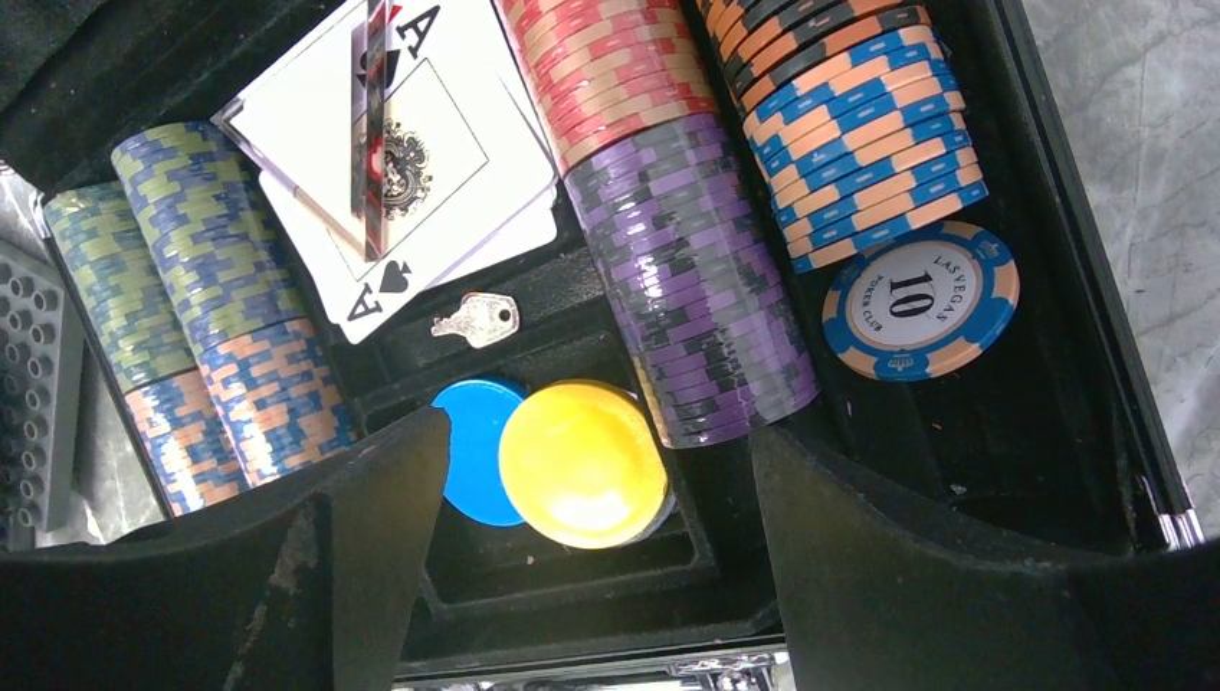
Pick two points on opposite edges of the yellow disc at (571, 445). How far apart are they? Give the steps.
Actual size ≈ 4.9 cm
Edges: (549, 388), (611, 546)
Size in pixels = √((611 - 549)² + (546 - 388)²) = 170 px
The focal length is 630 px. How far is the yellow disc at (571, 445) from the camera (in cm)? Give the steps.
Distance = focal length · actual size / size in pixels = 630 · 4.9 / 170 = 18.2 cm
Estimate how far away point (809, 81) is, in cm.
11.3
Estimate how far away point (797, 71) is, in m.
0.114
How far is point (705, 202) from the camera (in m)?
0.130
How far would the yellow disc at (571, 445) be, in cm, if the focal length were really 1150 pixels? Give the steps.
Distance = focal length · actual size / size in pixels = 1150 · 4.9 / 170 = 33.1 cm
